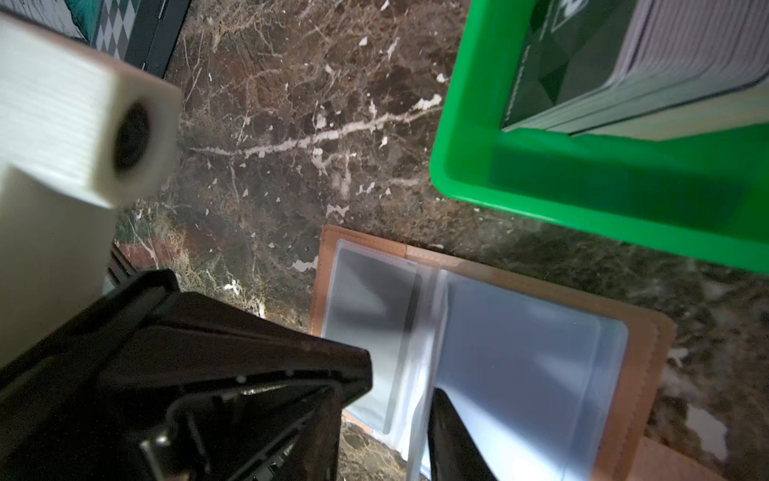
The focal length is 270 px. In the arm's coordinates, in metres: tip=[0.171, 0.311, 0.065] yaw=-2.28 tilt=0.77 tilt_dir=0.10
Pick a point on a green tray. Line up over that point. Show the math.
Green tray: pixel (583, 187)
Going straight down, the gripper lands at: (430, 364)
Gap right in the picture ≈ 0.062 m
Gap up in the picture ≈ 0.073 m
Picture right, in the arm's axes = (cos(yaw), sin(yaw)) = (cos(-2.28), sin(-2.28)) = (-0.651, -0.759)
Picture up, in the arm's axes = (-sin(yaw), cos(yaw)) = (0.759, -0.651)
Move = gap right × picture right + gap up × picture up = 0.062 × (-0.651, -0.759) + 0.073 × (0.759, -0.651) = (0.015, -0.095) m
Target = tip + move = (0.171, 0.311) + (0.015, -0.095) = (0.186, 0.216) m
Distance to move = √(0.015² + (-0.095)²) = 0.096 m
Lined up already (within 0.02 m)? 0.096 ≥ 0.02, so no
